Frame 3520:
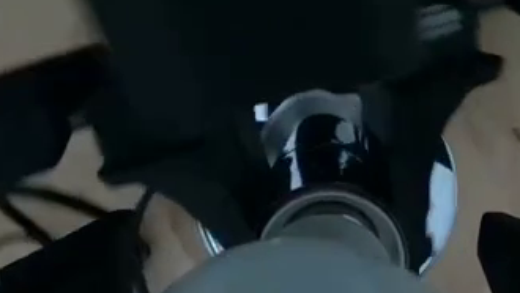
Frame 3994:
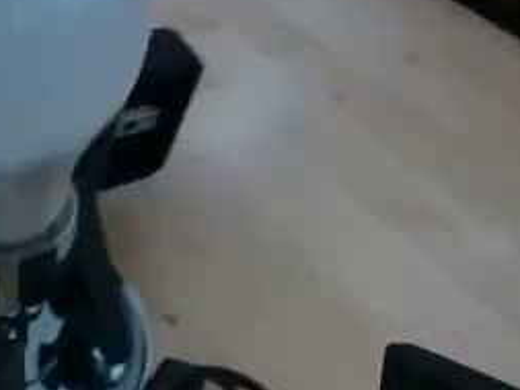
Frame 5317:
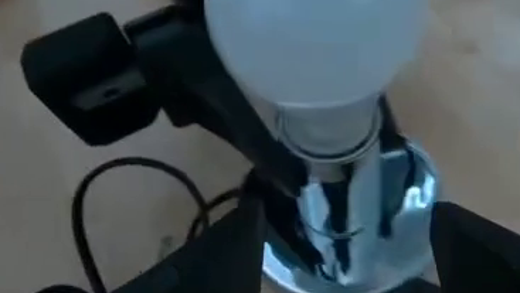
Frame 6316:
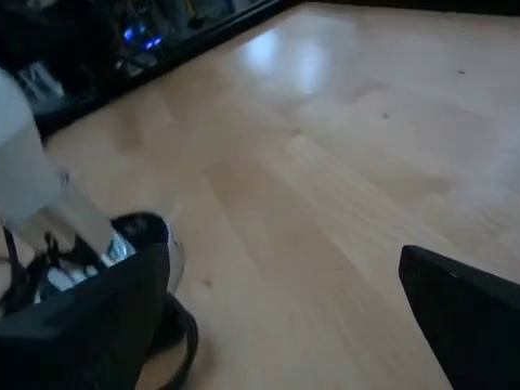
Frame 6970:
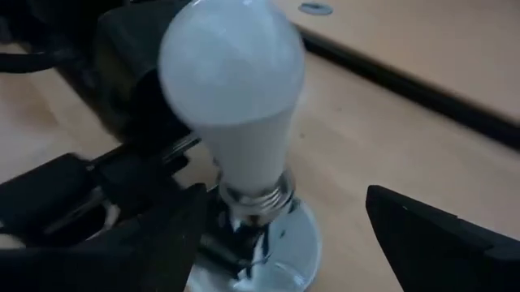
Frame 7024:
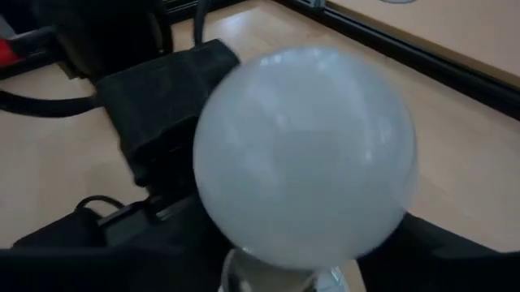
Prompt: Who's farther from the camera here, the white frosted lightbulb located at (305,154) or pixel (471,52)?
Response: Pixel (471,52).

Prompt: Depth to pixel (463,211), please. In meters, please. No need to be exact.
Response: ~0.19 m.

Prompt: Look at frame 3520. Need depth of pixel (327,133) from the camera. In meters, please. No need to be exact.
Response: ~0.16 m.

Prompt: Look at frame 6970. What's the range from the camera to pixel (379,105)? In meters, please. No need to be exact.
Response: ~0.31 m.

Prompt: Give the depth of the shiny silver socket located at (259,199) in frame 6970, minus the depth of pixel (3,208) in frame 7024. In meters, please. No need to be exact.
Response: -0.09 m.

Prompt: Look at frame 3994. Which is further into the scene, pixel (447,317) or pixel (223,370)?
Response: Pixel (447,317).

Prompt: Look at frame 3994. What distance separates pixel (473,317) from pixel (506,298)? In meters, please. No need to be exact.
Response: ~0.02 m.

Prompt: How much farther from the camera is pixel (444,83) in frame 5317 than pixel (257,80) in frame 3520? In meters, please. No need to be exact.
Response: 0.18 m.

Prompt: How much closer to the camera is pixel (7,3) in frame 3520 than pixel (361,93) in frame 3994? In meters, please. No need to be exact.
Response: 0.16 m.

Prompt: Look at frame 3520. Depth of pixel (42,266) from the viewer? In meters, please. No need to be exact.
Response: ~0.08 m.

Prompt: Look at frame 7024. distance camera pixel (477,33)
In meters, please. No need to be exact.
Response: ~0.35 m.

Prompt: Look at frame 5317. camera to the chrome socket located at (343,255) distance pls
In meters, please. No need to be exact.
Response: ~0.19 m.

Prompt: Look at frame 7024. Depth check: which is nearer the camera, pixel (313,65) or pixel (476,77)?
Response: Pixel (313,65).

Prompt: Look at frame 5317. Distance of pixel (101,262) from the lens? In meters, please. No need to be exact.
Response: ~0.24 m.

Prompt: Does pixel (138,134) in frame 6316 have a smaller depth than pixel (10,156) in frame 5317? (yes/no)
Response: No.

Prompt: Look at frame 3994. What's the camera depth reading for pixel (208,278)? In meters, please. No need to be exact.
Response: ~0.27 m.

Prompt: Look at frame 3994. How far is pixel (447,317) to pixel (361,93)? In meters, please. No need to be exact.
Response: ~0.14 m.

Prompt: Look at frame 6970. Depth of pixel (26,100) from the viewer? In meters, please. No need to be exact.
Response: ~0.28 m.

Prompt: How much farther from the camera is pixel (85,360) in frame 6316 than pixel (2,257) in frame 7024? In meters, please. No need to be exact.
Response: 0.03 m.

